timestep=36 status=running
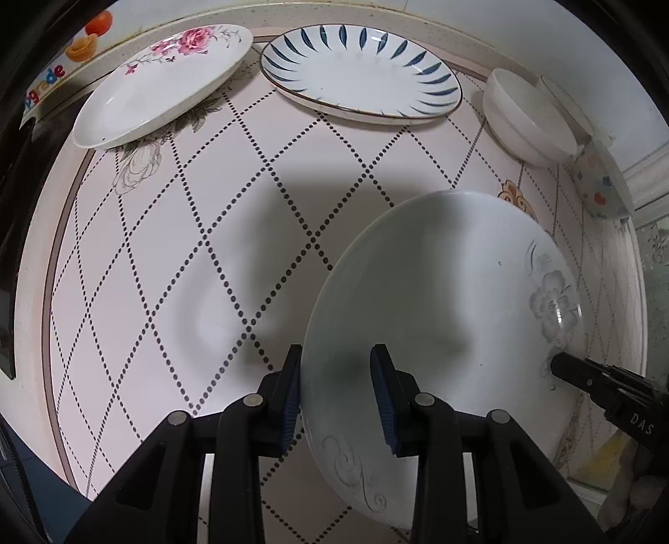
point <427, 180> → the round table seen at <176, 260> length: 17.6cm
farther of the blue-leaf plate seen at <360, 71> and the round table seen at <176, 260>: the blue-leaf plate
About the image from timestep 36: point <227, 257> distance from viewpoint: 14.0cm
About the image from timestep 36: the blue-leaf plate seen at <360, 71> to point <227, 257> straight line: 21.5cm
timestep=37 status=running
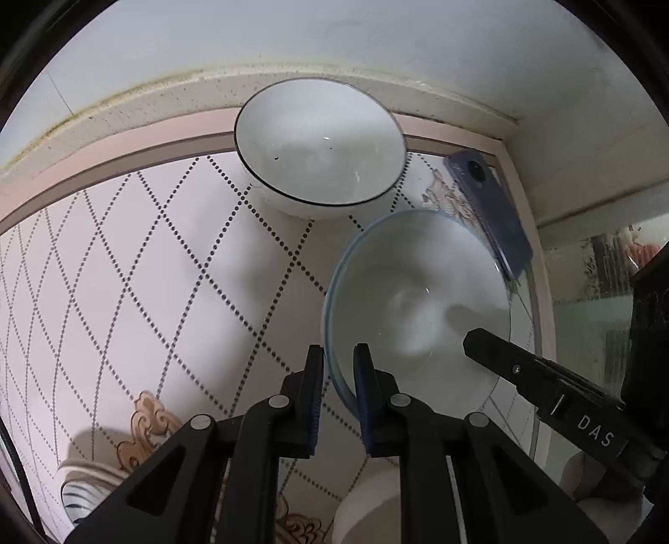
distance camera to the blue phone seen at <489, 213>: 24.1cm
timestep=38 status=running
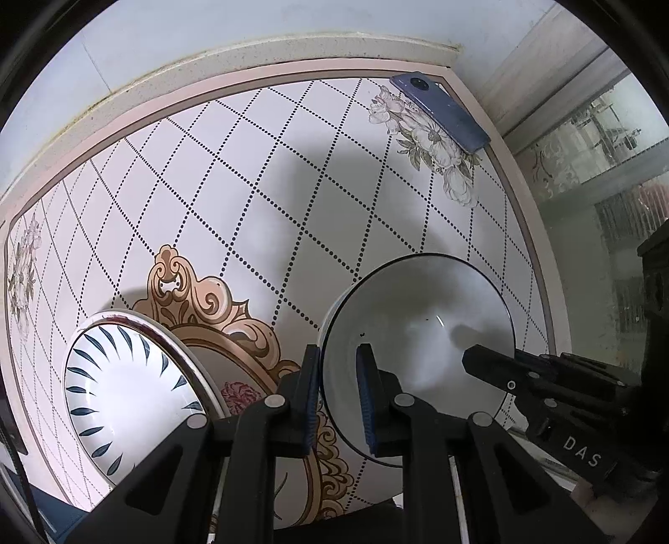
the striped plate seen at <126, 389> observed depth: 16.2cm
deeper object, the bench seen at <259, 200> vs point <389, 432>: the bench seen at <259, 200>
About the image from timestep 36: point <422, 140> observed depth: 17.2cm
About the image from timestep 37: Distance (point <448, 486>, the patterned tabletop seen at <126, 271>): 21.7cm
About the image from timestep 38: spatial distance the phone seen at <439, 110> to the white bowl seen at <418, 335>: 29.9cm
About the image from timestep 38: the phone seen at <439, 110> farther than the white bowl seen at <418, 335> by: 10.7cm
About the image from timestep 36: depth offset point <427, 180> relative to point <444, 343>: 2.7cm
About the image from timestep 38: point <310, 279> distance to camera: 21.5cm
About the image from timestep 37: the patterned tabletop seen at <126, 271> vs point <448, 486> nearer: point <448, 486>
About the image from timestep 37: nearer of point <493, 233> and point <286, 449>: point <286, 449>
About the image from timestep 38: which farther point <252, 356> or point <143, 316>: point <252, 356>
